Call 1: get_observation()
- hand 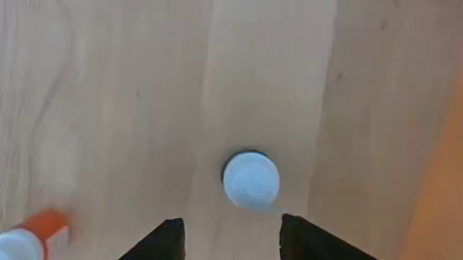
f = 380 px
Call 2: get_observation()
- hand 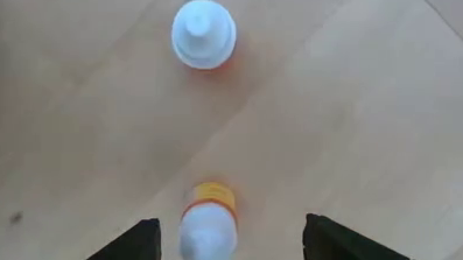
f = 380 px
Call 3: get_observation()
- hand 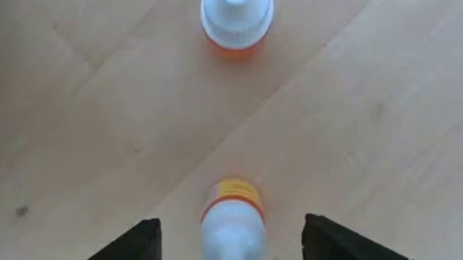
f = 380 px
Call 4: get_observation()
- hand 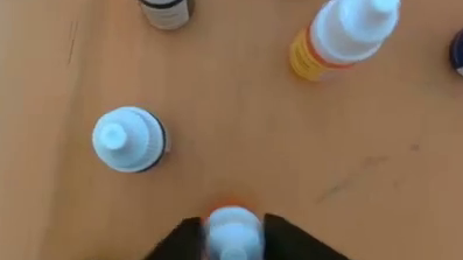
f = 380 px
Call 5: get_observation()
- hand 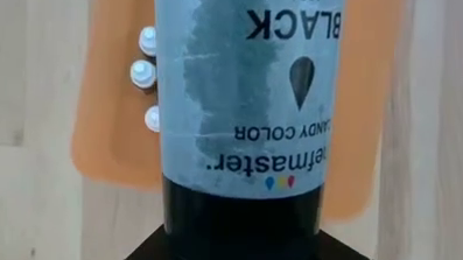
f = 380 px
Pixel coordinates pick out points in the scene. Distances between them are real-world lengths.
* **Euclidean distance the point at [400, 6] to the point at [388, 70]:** 5.2 cm.
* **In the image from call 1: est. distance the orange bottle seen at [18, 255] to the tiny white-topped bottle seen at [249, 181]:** 7.9 cm.
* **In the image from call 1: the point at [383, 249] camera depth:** 15.3 cm.
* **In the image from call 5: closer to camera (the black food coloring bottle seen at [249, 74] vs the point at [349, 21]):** The black food coloring bottle seen at [249, 74].
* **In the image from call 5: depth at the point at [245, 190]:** 7.2 cm.
